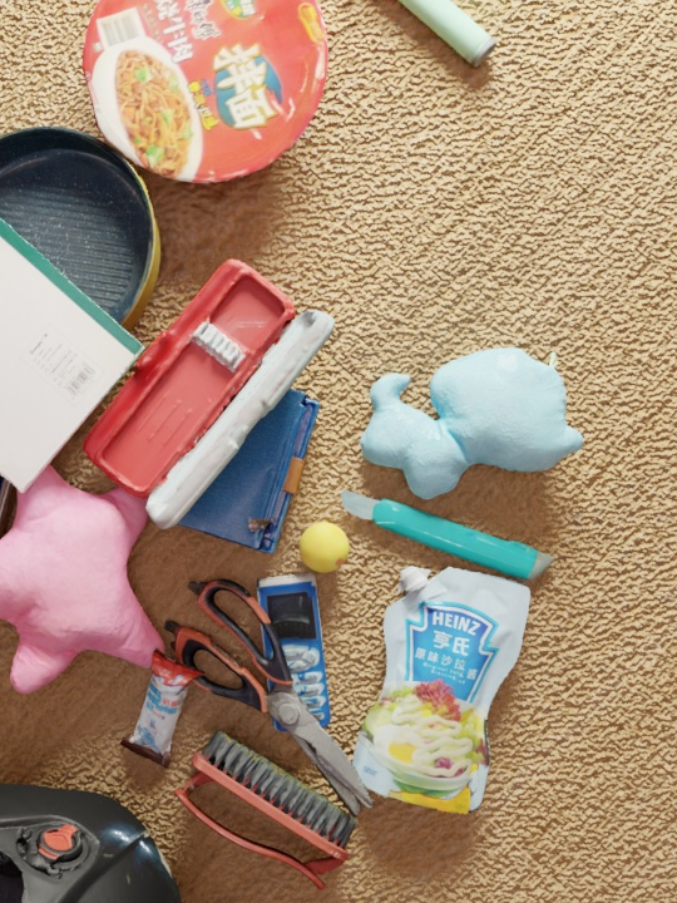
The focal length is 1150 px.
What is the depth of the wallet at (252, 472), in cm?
93.2
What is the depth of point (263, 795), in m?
0.887
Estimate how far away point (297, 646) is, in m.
0.923
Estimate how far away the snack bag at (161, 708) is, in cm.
93.2
